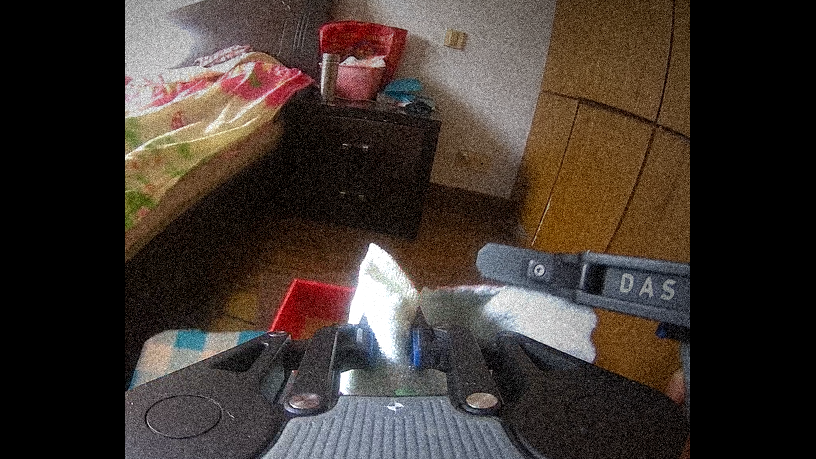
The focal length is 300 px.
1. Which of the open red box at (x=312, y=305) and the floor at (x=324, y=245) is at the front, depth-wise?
the open red box
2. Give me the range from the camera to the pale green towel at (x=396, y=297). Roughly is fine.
13 cm
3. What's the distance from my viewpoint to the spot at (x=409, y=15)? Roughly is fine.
110 cm
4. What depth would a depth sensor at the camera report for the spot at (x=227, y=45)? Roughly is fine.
105 cm
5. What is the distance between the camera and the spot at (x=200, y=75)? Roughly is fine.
90 cm
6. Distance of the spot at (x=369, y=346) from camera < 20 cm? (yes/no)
yes
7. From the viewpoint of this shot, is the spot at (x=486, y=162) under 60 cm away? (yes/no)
no
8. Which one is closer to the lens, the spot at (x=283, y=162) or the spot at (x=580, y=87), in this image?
the spot at (x=580, y=87)
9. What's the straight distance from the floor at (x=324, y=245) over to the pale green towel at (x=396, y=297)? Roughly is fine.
100 cm
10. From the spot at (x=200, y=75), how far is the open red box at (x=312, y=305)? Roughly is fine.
114 cm
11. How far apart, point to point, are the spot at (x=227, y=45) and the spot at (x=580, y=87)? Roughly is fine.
152 cm
